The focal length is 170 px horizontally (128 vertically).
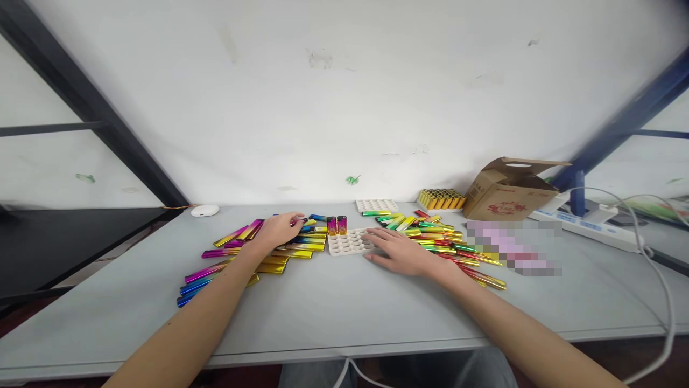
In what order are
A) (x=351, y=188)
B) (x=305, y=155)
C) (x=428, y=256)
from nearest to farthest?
(x=428, y=256), (x=305, y=155), (x=351, y=188)

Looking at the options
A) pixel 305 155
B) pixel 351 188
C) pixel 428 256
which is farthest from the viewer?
pixel 351 188

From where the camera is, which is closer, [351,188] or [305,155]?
[305,155]

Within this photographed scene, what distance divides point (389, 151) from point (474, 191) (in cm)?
27.8

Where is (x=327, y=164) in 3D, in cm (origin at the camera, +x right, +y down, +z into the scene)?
(-5.7, -10.6, 46.6)

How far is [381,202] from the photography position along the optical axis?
54.3cm

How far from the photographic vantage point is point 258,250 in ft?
0.962

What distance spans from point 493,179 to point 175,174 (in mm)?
812

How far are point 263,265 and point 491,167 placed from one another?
604mm

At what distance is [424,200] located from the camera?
52.0 cm

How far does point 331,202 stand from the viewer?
55.3 centimetres

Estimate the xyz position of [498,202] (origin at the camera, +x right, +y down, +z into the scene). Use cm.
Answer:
(37.7, 2.5, 42.9)

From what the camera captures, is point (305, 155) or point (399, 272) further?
point (305, 155)

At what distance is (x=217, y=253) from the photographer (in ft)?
1.140

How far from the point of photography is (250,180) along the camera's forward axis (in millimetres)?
477

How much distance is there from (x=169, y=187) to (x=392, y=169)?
0.629 metres

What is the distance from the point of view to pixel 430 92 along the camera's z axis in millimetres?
360

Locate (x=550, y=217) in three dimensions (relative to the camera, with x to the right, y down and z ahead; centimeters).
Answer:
(55.5, 8.4, 46.9)

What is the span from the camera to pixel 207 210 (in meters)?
0.473

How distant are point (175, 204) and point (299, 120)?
0.487 metres

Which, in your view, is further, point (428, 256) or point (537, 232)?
point (537, 232)

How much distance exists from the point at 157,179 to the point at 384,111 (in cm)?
63.5

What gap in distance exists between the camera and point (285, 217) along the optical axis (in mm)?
361
